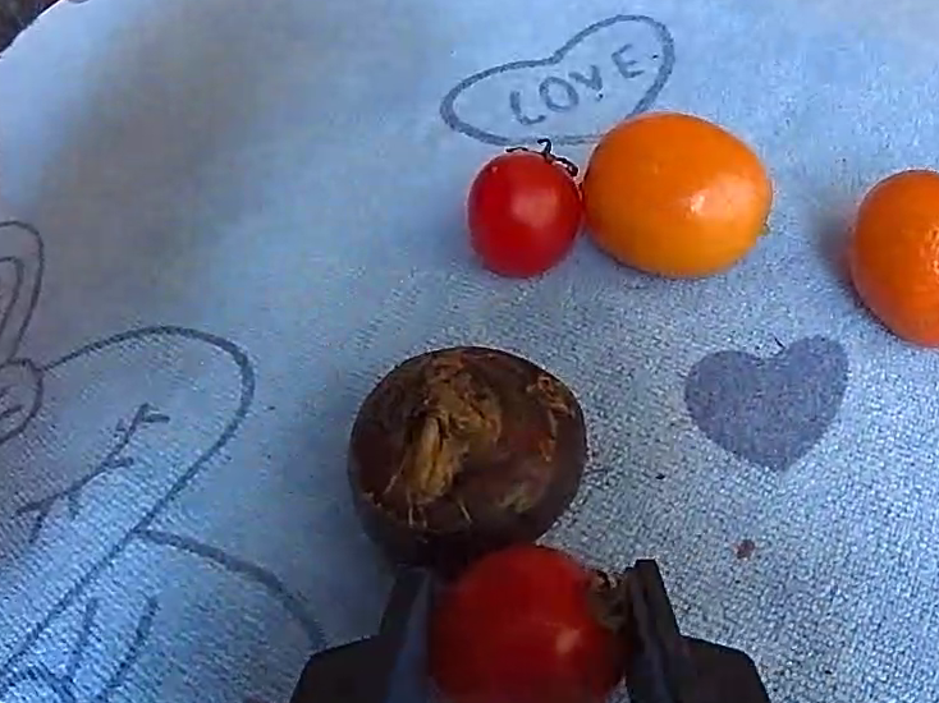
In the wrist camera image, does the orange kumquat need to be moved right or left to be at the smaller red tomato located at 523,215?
left
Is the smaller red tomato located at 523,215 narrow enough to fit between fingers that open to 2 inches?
yep
